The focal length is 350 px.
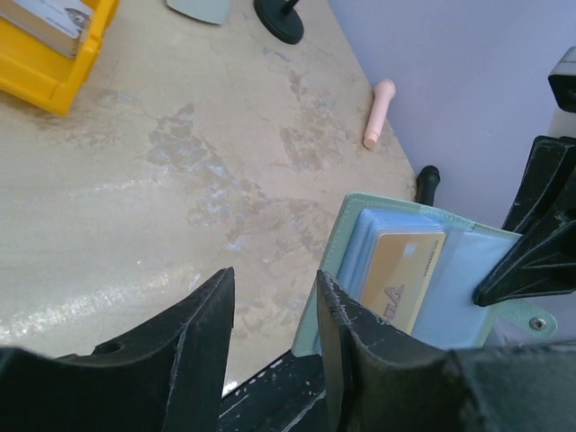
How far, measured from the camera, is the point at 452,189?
0.80 m

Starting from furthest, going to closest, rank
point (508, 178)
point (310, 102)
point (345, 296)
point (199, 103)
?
point (508, 178), point (310, 102), point (199, 103), point (345, 296)

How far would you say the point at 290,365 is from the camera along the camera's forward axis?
0.41 m

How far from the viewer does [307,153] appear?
0.58m

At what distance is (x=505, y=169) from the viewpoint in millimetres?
723

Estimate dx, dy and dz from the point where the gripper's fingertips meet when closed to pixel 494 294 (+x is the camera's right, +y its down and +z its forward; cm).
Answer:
(14.2, 2.6, 8.4)

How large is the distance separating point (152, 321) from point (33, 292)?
25.9 centimetres

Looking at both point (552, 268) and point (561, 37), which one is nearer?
point (552, 268)

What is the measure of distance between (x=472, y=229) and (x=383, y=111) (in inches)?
23.70

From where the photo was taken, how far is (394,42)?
0.81 metres

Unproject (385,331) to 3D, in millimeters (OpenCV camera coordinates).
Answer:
(22, 27, 83)

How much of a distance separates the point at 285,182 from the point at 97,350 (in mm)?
461

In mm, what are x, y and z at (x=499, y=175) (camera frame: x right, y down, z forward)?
(434, -91, 732)

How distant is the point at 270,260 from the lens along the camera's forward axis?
0.45 meters

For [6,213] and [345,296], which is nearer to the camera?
[345,296]

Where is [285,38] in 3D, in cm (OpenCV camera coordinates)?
(-1.5, -34.3, 66.1)

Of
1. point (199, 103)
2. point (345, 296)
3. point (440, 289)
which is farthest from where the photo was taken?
point (199, 103)

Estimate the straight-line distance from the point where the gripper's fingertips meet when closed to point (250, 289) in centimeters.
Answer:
27.5

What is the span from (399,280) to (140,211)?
0.28 meters

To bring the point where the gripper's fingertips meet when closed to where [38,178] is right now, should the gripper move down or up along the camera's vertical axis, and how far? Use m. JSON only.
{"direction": "up", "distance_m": 0.061}

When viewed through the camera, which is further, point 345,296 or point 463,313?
point 463,313

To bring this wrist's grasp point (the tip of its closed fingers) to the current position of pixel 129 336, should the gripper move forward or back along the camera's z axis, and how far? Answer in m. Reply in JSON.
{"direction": "back", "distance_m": 0.068}

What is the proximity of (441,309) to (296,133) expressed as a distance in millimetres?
415

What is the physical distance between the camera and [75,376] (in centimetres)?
4.1

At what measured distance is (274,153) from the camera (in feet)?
1.74

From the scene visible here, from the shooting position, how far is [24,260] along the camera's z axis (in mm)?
284

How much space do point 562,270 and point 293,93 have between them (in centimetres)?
49.7
